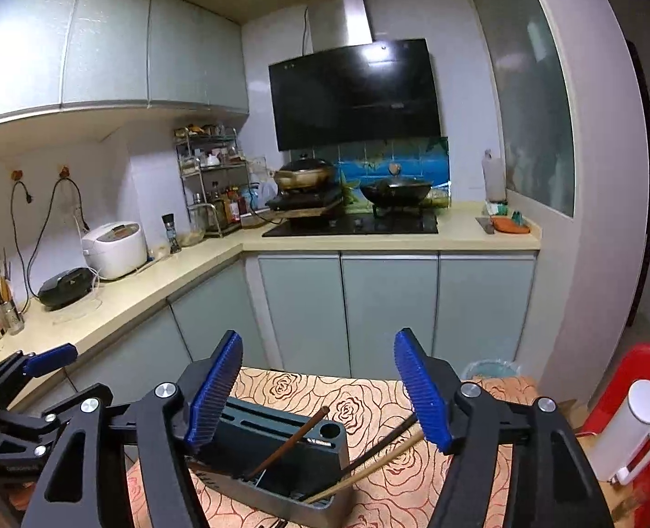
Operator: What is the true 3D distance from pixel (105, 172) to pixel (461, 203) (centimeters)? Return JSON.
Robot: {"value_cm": 186.1}
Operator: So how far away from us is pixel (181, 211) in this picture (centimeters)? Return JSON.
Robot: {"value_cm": 131.5}
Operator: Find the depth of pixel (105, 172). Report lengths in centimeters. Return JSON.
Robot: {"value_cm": 105.3}
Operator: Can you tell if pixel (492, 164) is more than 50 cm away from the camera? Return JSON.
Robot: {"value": true}
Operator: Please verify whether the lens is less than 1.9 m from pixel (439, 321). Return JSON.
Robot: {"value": true}
